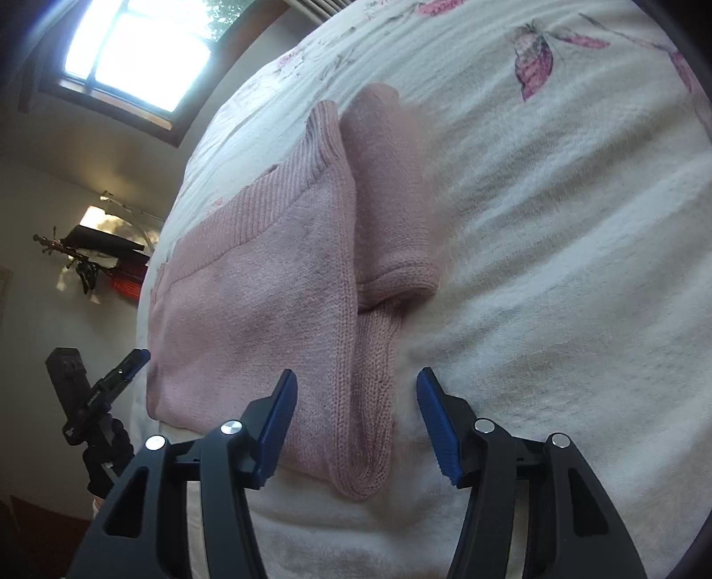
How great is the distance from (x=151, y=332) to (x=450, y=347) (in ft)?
1.56

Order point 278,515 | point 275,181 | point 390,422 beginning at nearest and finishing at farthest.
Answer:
point 390,422 < point 278,515 < point 275,181

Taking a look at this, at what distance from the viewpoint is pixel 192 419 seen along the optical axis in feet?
0.77

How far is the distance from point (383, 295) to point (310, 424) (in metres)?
0.08

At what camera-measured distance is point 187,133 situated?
57.13 inches

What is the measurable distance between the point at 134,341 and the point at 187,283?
7.260 ft

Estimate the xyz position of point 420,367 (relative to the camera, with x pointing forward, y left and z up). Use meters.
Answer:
(0.116, -0.029, -0.029)

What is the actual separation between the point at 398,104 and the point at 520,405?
0.18 meters

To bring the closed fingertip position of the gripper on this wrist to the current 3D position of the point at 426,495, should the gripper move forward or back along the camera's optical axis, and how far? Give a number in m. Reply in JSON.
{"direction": "back", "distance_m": 0.034}

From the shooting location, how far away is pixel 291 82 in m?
0.39

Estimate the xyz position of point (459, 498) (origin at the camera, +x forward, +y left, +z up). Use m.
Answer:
(0.086, -0.043, -0.081)

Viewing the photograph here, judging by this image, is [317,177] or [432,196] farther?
[317,177]

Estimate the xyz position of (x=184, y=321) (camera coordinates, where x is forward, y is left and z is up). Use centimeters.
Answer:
(27.9, 20.5, -2.2)

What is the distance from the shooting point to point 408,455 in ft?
0.35

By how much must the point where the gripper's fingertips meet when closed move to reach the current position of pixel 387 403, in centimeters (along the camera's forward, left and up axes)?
(-0.9, -1.4, -1.0)

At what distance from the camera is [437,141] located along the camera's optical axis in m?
0.13

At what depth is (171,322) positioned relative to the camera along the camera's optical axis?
0.982ft

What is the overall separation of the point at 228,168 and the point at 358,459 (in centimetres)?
46.2

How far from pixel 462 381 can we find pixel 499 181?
0.303 ft

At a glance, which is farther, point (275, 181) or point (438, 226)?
point (275, 181)

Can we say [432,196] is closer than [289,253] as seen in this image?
Yes

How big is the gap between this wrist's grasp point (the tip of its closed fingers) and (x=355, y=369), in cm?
0.7

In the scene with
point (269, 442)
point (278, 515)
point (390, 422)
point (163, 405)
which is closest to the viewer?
point (269, 442)

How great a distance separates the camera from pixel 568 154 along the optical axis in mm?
81

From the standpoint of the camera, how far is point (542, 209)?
0.299 ft

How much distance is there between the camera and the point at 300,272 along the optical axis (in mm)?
170

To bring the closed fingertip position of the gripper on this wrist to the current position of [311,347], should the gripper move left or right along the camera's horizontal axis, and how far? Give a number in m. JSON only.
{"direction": "left", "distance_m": 0.026}
